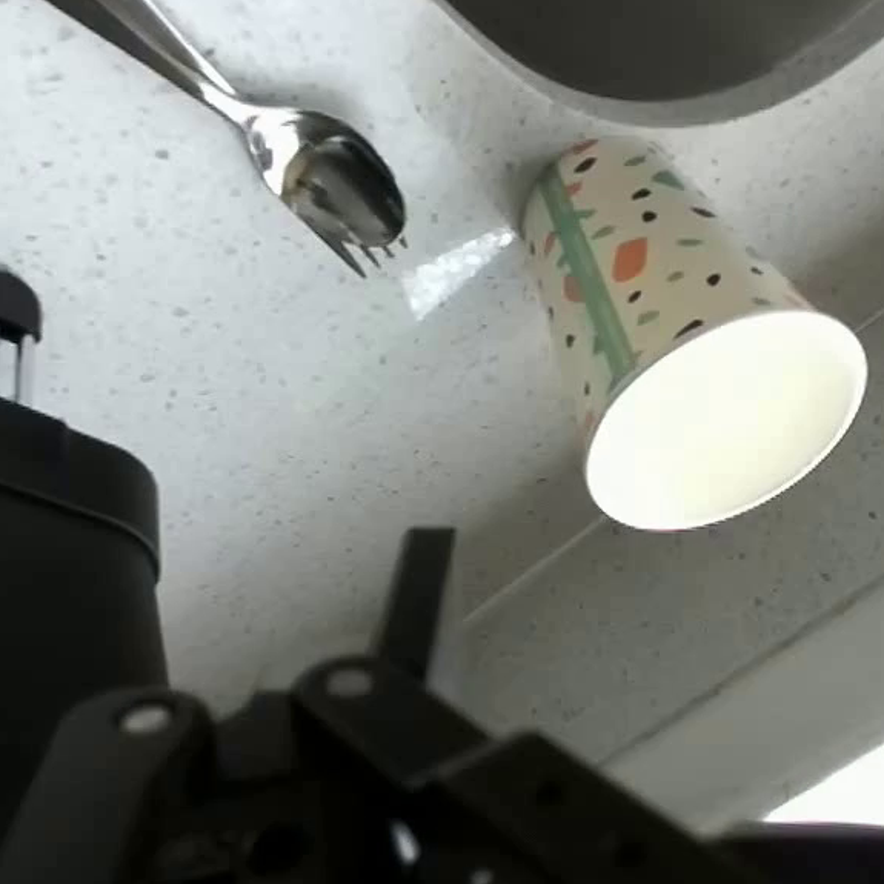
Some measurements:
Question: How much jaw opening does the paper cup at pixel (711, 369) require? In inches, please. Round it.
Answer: around 3 in

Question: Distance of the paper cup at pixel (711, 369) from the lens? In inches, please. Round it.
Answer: around 12 in

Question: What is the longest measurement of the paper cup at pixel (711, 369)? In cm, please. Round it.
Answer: around 12 cm

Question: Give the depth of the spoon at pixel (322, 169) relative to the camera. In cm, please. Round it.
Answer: around 33 cm

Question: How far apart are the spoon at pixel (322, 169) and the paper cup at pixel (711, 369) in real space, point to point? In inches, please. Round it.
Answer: around 5 in

